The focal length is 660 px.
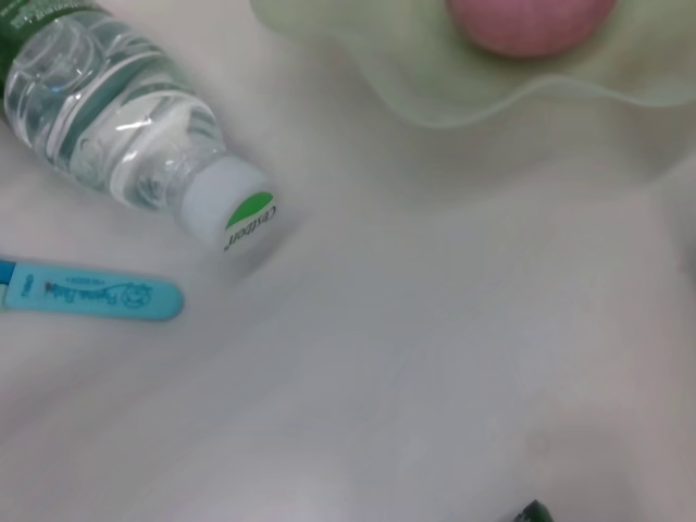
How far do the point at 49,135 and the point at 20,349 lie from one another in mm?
83

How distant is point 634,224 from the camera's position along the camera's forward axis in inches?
9.24

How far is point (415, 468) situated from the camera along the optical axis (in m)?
0.214

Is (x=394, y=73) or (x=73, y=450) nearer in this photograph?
(x=73, y=450)

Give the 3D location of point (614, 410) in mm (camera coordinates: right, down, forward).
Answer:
(83, 47, 212)

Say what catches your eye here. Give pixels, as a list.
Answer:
- clear water bottle (102, 102)

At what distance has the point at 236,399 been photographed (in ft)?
0.763

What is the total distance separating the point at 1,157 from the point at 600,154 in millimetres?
250

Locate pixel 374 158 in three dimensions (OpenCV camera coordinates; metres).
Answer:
(0.008, -0.042, 0.262)

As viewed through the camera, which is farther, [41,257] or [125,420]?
[41,257]

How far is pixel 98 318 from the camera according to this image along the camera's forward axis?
0.831 ft

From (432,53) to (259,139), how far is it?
0.260ft

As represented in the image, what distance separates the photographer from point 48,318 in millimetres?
257

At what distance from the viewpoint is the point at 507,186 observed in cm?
24.8

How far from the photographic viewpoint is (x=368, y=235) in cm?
24.9

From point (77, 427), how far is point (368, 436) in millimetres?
105

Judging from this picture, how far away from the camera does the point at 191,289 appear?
0.252 m
